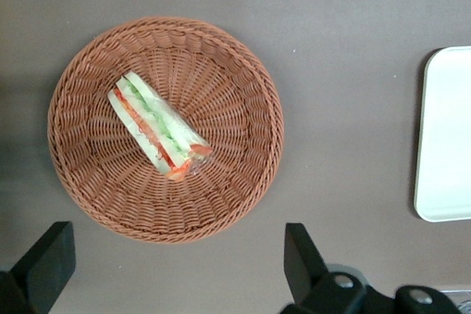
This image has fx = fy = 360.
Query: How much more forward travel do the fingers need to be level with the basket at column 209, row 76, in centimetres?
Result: 33cm.
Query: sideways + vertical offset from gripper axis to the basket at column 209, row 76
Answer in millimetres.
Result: 15mm right, then 48mm up.
